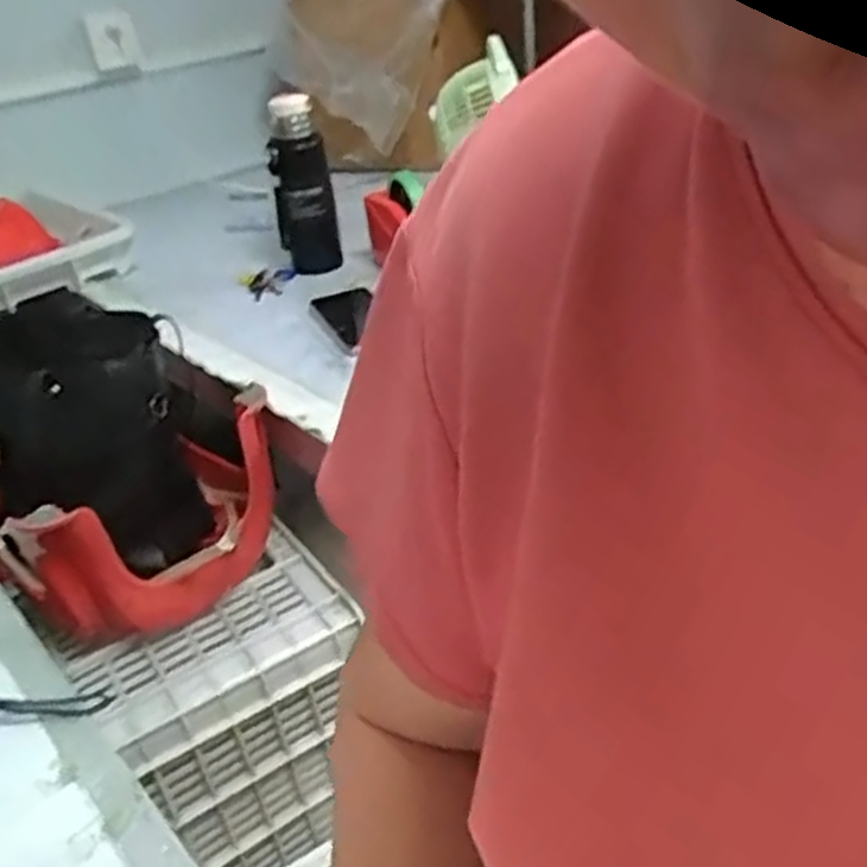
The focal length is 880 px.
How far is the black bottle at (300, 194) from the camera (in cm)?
115.0
